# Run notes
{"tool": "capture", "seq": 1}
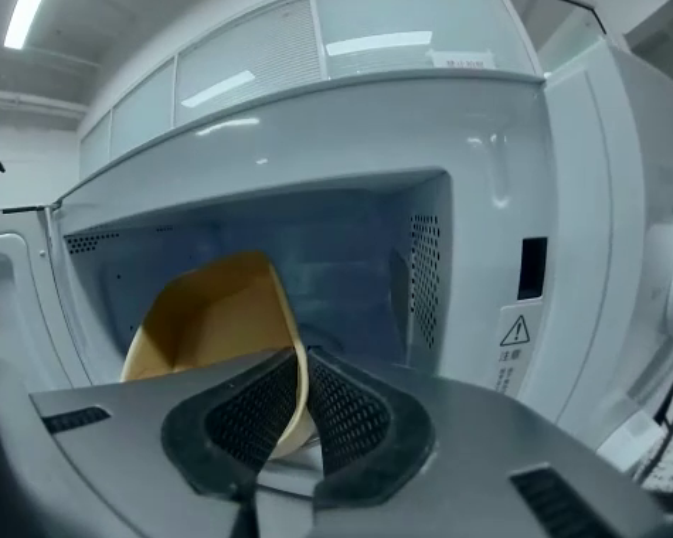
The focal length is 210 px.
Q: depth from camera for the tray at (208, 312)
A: 17.3 centimeters
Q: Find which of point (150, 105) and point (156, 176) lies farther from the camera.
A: point (150, 105)
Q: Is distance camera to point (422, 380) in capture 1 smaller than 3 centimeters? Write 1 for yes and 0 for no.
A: 0
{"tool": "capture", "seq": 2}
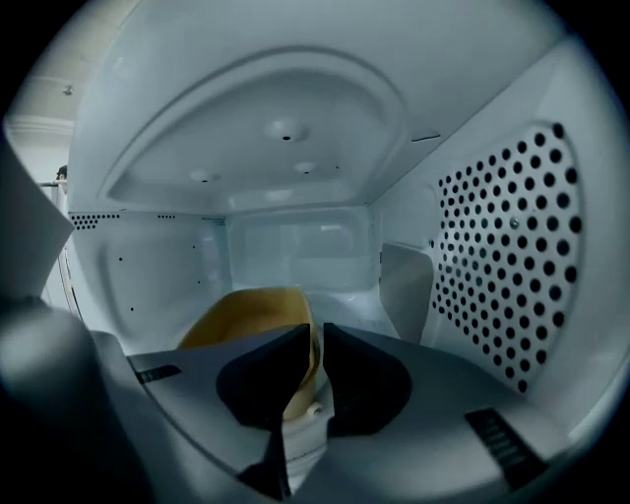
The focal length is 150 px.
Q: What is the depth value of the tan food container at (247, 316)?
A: 17.3 centimeters
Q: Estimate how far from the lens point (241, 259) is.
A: 29.0 centimeters
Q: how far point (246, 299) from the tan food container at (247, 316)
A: 2.2 centimeters
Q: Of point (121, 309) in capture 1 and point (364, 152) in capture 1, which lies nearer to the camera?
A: point (364, 152) in capture 1
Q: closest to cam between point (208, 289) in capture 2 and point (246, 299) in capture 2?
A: point (246, 299) in capture 2
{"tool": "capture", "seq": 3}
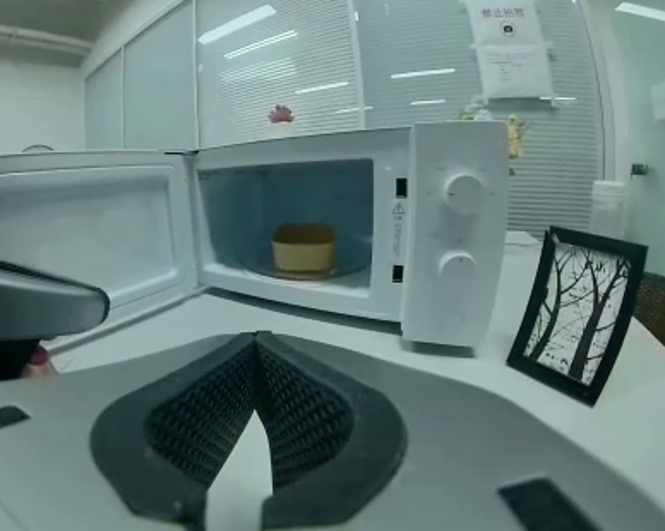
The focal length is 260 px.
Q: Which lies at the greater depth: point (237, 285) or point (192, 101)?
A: point (192, 101)
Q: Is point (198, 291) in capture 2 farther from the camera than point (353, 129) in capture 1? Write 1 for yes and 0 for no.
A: 1
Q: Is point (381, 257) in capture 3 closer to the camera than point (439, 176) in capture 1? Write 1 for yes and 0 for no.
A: 0
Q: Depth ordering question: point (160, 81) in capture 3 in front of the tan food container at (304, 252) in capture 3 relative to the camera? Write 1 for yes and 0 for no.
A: 0
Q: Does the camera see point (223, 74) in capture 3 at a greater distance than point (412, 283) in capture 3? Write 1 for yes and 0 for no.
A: 1
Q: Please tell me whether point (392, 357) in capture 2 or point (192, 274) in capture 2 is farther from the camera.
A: point (192, 274) in capture 2
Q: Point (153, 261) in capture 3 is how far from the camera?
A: 33.5 centimeters
